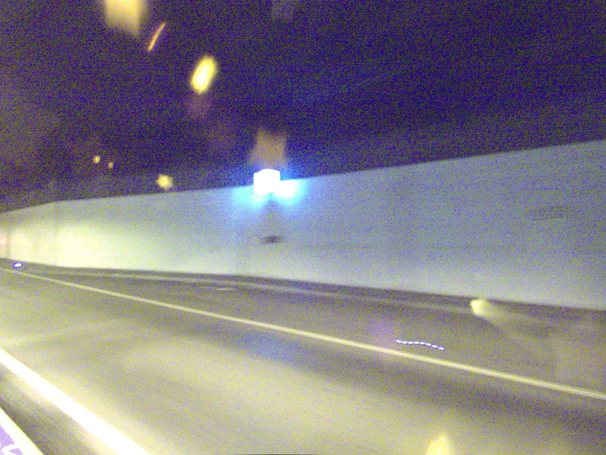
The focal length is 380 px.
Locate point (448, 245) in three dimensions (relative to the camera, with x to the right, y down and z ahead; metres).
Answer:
(3.02, 0.36, 8.09)

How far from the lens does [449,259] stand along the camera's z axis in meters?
8.08

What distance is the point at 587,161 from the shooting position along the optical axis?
677cm

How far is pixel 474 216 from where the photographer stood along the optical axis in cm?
781

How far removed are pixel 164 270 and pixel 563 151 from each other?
1130 cm

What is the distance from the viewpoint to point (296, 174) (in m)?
10.6

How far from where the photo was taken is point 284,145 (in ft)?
35.7

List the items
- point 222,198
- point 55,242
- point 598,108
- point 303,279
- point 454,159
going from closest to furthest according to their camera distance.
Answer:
1. point 598,108
2. point 454,159
3. point 303,279
4. point 222,198
5. point 55,242

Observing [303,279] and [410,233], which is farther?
[303,279]

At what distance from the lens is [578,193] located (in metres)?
6.79

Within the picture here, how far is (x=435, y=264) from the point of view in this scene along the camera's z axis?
27.0ft

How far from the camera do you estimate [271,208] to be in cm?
1113

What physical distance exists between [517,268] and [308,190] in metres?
5.17

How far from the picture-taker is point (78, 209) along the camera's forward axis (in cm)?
1519

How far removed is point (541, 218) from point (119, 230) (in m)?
13.4

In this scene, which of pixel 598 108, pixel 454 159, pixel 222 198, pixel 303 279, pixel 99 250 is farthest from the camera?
pixel 99 250

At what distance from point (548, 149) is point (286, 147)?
20.4 ft

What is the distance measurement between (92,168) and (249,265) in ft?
27.3

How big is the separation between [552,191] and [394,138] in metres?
3.29

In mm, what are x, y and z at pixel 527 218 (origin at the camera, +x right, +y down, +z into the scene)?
(4131, -159, 7270)

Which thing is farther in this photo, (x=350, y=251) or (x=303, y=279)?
(x=303, y=279)

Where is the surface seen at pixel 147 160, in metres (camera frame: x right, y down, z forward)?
(-5.76, -2.40, 13.66)
